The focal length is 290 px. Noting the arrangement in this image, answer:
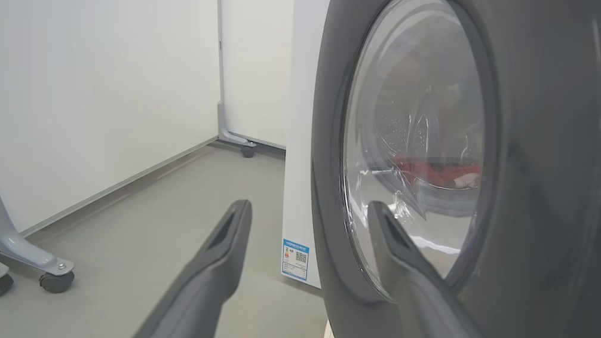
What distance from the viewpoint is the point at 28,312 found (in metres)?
0.56

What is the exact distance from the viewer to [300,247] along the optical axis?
612 millimetres

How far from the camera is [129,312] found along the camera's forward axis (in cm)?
59.0

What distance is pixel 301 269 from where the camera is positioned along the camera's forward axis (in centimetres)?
63.7

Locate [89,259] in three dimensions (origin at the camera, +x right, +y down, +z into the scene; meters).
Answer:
(-0.489, 0.210, 0.692)

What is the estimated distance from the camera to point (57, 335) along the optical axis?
530 millimetres

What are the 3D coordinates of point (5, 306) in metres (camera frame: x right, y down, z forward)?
(-0.572, 0.267, 0.565)

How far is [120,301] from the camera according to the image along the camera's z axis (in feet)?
2.00

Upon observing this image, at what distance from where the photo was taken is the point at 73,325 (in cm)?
55.3

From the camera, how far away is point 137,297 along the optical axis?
61.9 centimetres

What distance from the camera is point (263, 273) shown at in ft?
2.31
